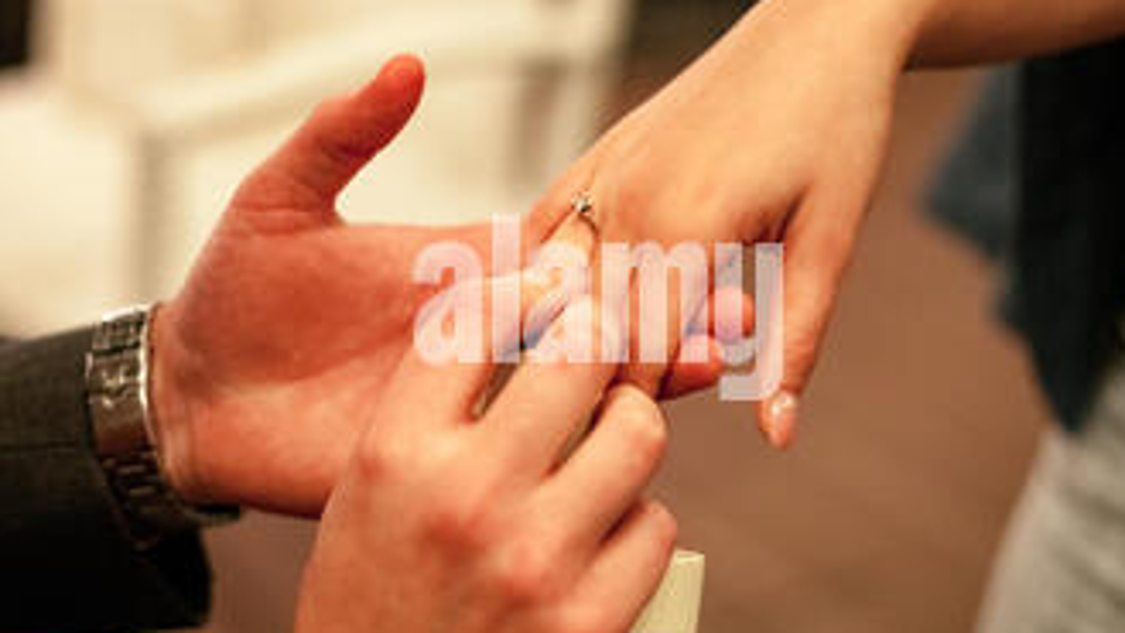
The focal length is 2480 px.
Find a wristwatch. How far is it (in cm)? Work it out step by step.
Pixel: (135, 432)
Opposite edges: (104, 319), (162, 538)
Span in the image = sqrt((162 - 104)^2 + (538 - 319)^2) = 227 px
True span: about 6.3 cm
Depth = focal length * true span / span in the image = 2480 * 6.3 / 227 = 68.8 cm
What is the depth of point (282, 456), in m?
0.687
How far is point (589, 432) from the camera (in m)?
0.562
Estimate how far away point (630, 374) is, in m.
0.577
